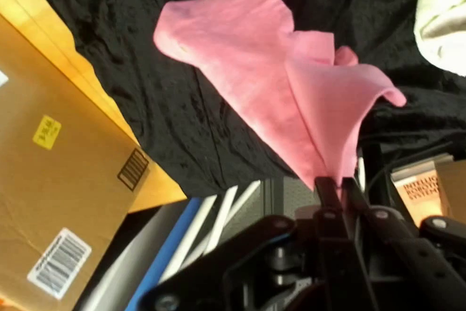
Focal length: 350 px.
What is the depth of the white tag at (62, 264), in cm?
45.1
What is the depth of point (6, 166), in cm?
42.2
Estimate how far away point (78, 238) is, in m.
0.47
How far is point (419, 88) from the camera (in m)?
0.48
